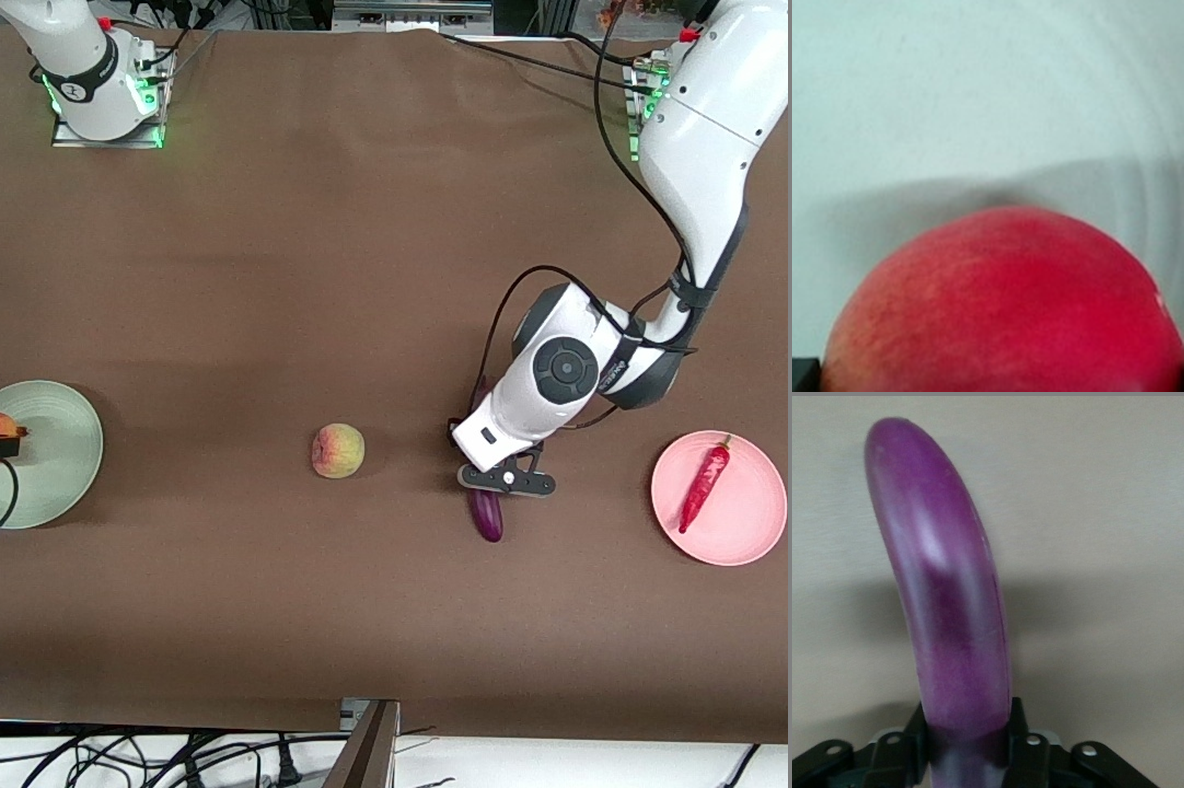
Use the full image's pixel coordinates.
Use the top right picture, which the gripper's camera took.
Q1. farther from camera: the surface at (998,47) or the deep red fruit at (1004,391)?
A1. surface at (998,47)

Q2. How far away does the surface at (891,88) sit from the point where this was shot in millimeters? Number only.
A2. 178

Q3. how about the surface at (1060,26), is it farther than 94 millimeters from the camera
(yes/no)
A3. Yes

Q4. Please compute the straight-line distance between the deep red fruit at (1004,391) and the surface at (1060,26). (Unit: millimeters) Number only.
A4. 85

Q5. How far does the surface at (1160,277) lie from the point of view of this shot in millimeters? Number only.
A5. 201

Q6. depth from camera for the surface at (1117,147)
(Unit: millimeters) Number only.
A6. 185

